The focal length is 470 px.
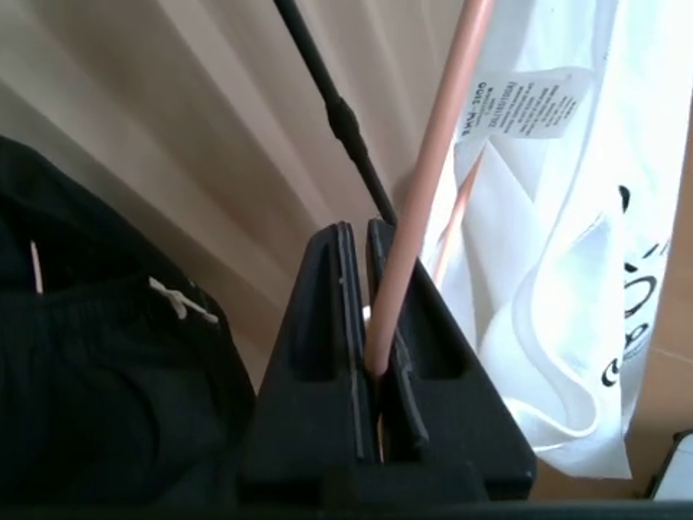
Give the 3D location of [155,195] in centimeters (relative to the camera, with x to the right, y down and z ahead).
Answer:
(-29.7, -10.0, 71.0)

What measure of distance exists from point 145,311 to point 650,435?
104.8 centimetres

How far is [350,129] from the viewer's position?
617mm

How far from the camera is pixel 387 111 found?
3.759 feet

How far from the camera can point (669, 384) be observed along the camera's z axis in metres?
1.048

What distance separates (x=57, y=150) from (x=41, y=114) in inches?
1.85

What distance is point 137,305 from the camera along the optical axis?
500 millimetres

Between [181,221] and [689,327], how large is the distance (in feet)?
3.701

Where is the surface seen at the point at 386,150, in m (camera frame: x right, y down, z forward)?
(0.101, -0.278, 1.198)

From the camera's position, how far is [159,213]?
723 millimetres

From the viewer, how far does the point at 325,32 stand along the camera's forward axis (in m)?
0.866

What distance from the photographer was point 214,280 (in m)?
0.872

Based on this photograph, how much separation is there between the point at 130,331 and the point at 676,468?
846mm

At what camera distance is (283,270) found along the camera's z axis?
1034mm

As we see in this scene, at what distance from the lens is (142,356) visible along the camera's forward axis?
48.1 cm

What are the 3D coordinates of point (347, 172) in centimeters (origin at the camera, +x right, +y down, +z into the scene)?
(0.1, -20.7, 110.7)

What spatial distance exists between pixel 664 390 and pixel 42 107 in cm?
126.4
